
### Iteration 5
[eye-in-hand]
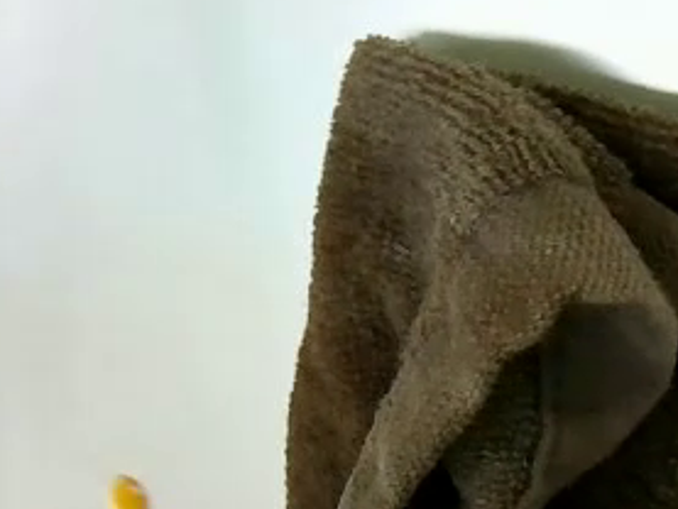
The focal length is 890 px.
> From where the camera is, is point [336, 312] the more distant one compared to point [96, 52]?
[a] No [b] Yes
[a] No
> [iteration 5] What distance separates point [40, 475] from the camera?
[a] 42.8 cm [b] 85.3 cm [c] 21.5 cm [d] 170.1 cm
[c] 21.5 cm
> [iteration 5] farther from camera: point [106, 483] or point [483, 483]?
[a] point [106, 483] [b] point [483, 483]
[a] point [106, 483]

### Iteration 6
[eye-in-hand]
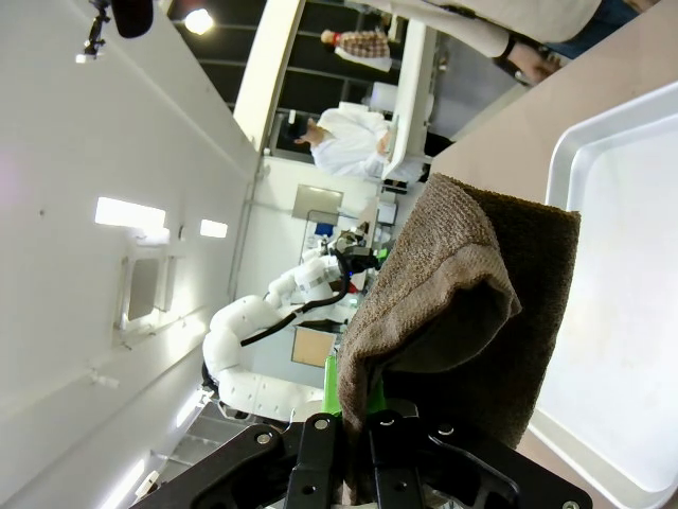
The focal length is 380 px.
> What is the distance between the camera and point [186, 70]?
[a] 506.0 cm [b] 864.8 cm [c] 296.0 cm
[c] 296.0 cm
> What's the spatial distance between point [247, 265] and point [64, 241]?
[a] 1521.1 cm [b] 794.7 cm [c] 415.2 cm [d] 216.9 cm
[c] 415.2 cm
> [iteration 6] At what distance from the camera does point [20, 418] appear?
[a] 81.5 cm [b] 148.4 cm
[b] 148.4 cm
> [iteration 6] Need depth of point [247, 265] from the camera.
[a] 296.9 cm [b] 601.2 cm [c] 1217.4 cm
[b] 601.2 cm
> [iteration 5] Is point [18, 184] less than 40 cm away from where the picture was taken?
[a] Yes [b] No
[a] Yes
